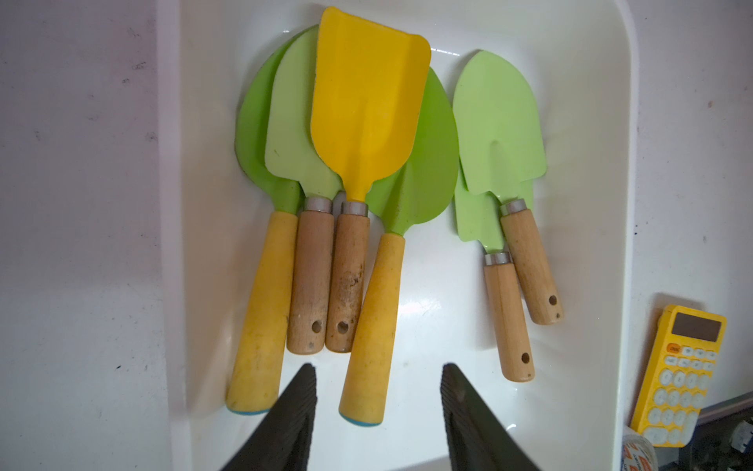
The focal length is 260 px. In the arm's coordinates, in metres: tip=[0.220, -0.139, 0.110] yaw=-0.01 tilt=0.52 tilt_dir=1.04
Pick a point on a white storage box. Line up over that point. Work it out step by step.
White storage box: pixel (568, 43)
Spot straight below the gripper: (347, 318)
Error right in the image: about 0.150 m
Error up in the image: about 0.169 m
Image right, in the arm's axes = (cos(yaw), sin(yaw)) = (cos(-0.01), sin(-0.01)) = (1.000, -0.010)
Image up, in the arm's axes = (-sin(yaw), cos(yaw)) = (0.010, 1.000)
Move = error right * image right + error up * image up = 0.150 * (1.000, -0.010) + 0.169 * (0.010, 1.000) = (0.152, 0.168) m
New position = tip + move = (0.220, -0.139) + (0.152, 0.168) = (0.372, 0.029) m
Distance to move = sqrt(0.152^2 + 0.168^2) = 0.227 m
Lined up before the move (within 0.02 m)? 0.227 >= 0.02, so no
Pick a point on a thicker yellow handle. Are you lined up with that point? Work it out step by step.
Thicker yellow handle: pixel (367, 378)
Spot straight below the gripper: (347, 318)
Error right in the image: about 0.007 m
Error up in the image: about -0.025 m
Image right, in the arm's axes = (cos(yaw), sin(yaw)) = (cos(-0.01), sin(-0.01)) = (1.000, -0.010)
Image up, in the arm's axes = (-sin(yaw), cos(yaw)) = (0.010, 1.000)
Move = error right * image right + error up * image up = 0.007 * (1.000, -0.010) + (-0.025) * (0.010, 1.000) = (0.007, -0.025) m
New position = tip + move = (0.220, -0.139) + (0.007, -0.025) = (0.227, -0.164) m
Distance to move = sqrt(0.007^2 + (-0.025)^2) = 0.026 m
Lined up (within 0.02 m)? 0.026 >= 0.02, so no
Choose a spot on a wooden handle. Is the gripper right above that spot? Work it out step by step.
Wooden handle: pixel (503, 291)
Spot straight below the gripper: (347, 318)
Error right in the image: about 0.117 m
Error up in the image: about 0.007 m
Image right, in the arm's axes = (cos(yaw), sin(yaw)) = (cos(-0.01), sin(-0.01)) = (1.000, -0.010)
Image up, in the arm's axes = (-sin(yaw), cos(yaw)) = (0.010, 1.000)
Move = error right * image right + error up * image up = 0.117 * (1.000, -0.010) + 0.007 * (0.010, 1.000) = (0.117, 0.006) m
New position = tip + move = (0.220, -0.139) + (0.117, 0.006) = (0.337, -0.133) m
Distance to move = sqrt(0.117^2 + 0.006^2) = 0.117 m
Lined up (within 0.02 m)? 0.117 >= 0.02, so no
